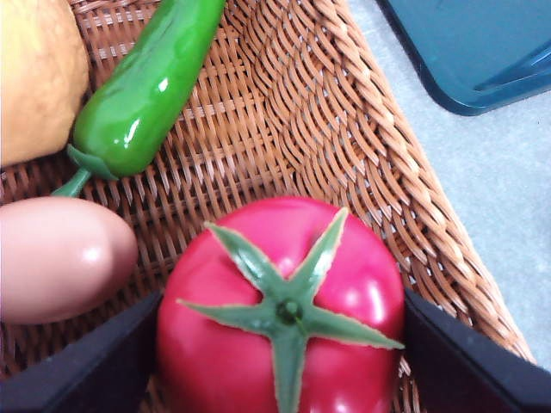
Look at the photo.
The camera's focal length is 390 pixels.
<question>Could you check which is nearer to the camera, the glossy red tomato seen at (284,319) or the green pepper seen at (147,86)?</question>
<answer>The glossy red tomato is in front.</answer>
<question>Checking: how far is the glossy red tomato seen at (284,319) from the wicker basket seen at (344,129)?</question>
<answer>Around 3.8 inches, point to point.</answer>
<question>Estimate the camera's range to the wicker basket seen at (344,129).</question>
<answer>About 6.4 inches.</answer>
<question>Kindly provide the distance between the spot at pixel (476,211) and the green pepper seen at (147,86).</question>
<answer>Approximately 7.0 inches.</answer>
